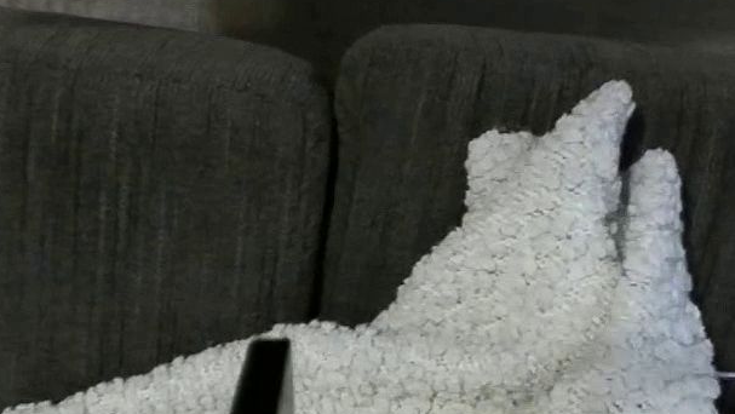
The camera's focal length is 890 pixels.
If I'm looking through this camera, how far away is the surface at (631, 95)?
[1] 50.4 cm [2] 96.5 cm
1
I need to know which is nearer the camera, the surface at (728, 183) or the blanket @ (553, 228).
[1] the blanket @ (553, 228) [2] the surface at (728, 183)
1
I need to know which is nearer the camera, the surface at (208, 1) or the surface at (590, 41).
[1] the surface at (590, 41) [2] the surface at (208, 1)
1
What's the range from the camera to the surface at (137, 133)?
[1] 76.6 cm [2] 196.7 cm [3] 47.8 cm [4] 122.8 cm
3
Not the pixel distance, the real one: how far is the surface at (728, 183) from the blanket @ (553, 228)?
[1] 13.3 cm [2] 75.1 cm [3] 23.6 cm [4] 42.1 cm
1
